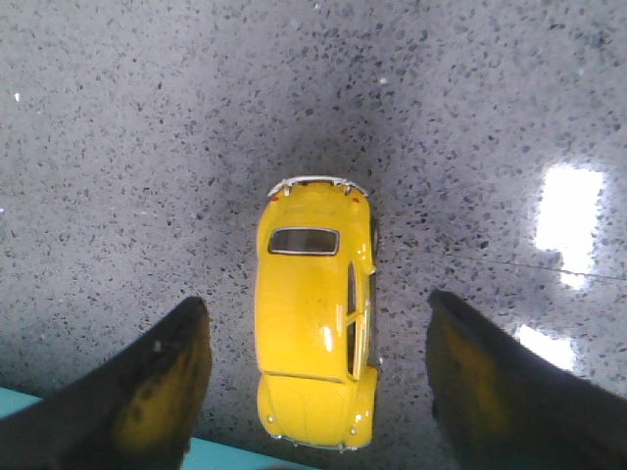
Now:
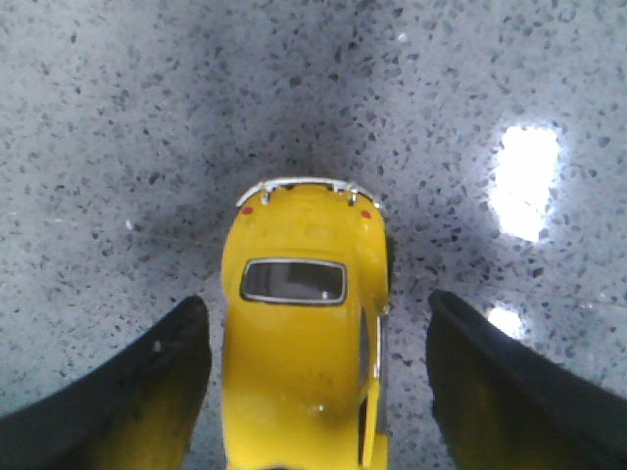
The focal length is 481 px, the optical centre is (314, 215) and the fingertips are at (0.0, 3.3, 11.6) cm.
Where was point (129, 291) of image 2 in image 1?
[192, 263]
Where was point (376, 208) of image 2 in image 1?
[364, 196]
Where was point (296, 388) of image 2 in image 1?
[302, 308]
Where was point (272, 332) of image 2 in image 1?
[288, 273]
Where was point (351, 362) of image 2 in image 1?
[340, 293]
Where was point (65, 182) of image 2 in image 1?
[149, 185]
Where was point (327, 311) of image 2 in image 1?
[325, 259]
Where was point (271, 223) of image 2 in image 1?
[291, 206]
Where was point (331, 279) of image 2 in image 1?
[328, 239]
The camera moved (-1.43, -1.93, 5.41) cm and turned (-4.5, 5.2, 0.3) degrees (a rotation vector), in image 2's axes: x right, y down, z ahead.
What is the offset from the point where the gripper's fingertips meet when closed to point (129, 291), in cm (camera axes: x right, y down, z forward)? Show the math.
In image 1: (192, 263)
Lens distortion: small
Without the rotation = (192, 263) rotated by (4.5, -5.2, -0.3) degrees = (145, 227)
Parallax in y = 227 − 291 = -64 px
Pixels from centre = 227 − 215 = 12 px
Depth = (focal length × move down − pixels from centre × move ahead) ÷ parallax = (481 × (-1.93) − 12 × 5.41) ÷ (-64) = (-928.33 − 64.92) ÷ (-64) = -993.25 ÷ (-64) = 15.5 cm
Right of the camera = (x − centre x) × depth ÷ focal length = (129 − 314) × 15.5 ÷ 481 = -6.0 cm
Down from the camera = (y − centre y) × depth ÷ focal length = (291 − 215) × 15.5 ÷ 481 = 2.4 cm
Offset = (right, down, depth) − fingertips = (-6.0, 2.4, 15.5) − (0.0, 3.3, 11.6) = (-6.0, -0.9, 3.9) cm
Between the fingers? no
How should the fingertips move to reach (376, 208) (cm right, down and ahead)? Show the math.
In image 1: (364, 196)
Lens distortion: small
Without the rotation = (364, 196) rotated by (4.5, -5.2, -0.3) degrees = (320, 158)
Parallax in x = 320 − 376 = -56 px
Pixels from centre = 320 − 314 = 6 px
Depth = (focal length × move right − pixels from centre × move ahead) ÷ parallax = (481 × (-1.43) − 6 × 5.41) ÷ (-56) = (-687.83 − 32.46) ÷ (-56) = -720.29 ÷ (-56) = 12.9 cm
Right of the camera = (x − centre x) × depth ÷ focal length = (376 − 314) × 12.9 ÷ 481 = 1.7 cm
Down from the camera = (y − centre y) × depth ÷ focal length = (208 − 215) × 12.9 ÷ 481 = -0.2 cm
Offset = (right, down, depth) − fingertips = (1.7, -0.2, 12.9) − (0.0, 3.3, 11.6) = (1.7, -3.5, 1.3) cm
Between the fingers? no
